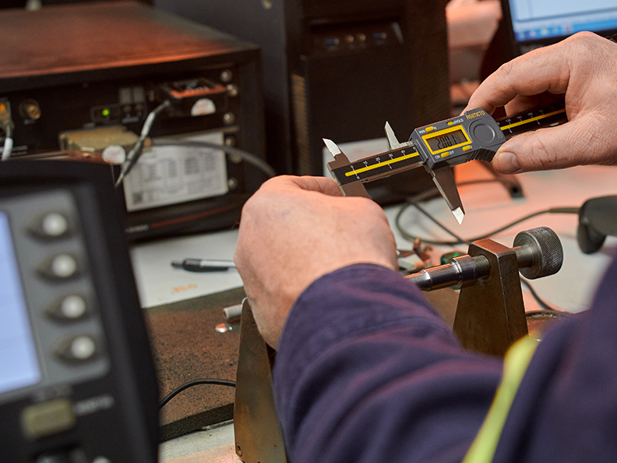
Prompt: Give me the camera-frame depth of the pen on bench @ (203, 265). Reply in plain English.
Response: Along the camera's viewing axis, the pen on bench @ (203, 265) is 35.8 in out.

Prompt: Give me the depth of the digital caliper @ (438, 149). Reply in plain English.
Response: Along the camera's viewing axis, the digital caliper @ (438, 149) is 25.6 in out.

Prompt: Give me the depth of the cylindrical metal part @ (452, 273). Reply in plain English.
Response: Along the camera's viewing axis, the cylindrical metal part @ (452, 273) is 24.7 in out.

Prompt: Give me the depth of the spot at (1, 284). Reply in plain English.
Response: Along the camera's viewing axis, the spot at (1, 284) is 16.8 in out.

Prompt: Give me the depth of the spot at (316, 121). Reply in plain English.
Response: Along the camera's viewing axis, the spot at (316, 121) is 37.9 in out.

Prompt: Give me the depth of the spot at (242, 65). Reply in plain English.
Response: Along the camera's viewing axis, the spot at (242, 65) is 36.9 in out.

